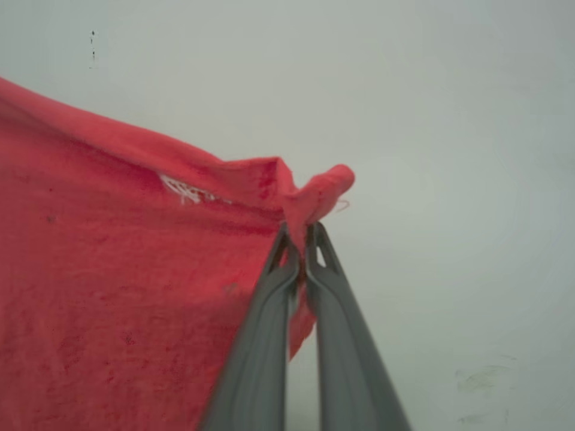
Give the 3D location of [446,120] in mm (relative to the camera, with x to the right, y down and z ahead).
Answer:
(191, -114, 340)

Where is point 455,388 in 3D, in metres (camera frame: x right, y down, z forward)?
(0.272, 0.281, 0.455)

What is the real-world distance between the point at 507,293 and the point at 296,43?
437mm

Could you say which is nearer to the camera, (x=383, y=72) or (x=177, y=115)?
(x=383, y=72)

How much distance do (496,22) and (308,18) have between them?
0.718ft

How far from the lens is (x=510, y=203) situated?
14.02 inches

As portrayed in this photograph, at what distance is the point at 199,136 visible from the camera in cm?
39.3

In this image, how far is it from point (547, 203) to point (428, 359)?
0.282 m

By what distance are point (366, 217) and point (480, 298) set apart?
205 millimetres

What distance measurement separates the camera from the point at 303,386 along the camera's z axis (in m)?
0.497

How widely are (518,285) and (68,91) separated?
26.76 inches

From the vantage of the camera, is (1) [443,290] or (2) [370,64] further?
(1) [443,290]

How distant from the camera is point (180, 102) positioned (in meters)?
0.383

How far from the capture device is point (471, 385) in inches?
17.70

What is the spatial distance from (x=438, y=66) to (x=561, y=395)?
0.546 m

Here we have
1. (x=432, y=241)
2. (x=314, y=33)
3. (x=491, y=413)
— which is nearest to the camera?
(x=314, y=33)

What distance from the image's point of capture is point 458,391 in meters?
0.456

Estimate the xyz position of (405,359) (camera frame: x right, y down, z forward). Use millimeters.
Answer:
(187, 227, 452)

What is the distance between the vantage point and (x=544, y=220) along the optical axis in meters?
0.355

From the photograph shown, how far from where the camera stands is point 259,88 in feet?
1.191

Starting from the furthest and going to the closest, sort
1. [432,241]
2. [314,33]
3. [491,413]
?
1. [491,413]
2. [432,241]
3. [314,33]

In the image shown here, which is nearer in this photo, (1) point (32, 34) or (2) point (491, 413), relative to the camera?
(1) point (32, 34)

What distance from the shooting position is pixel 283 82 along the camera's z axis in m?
0.356
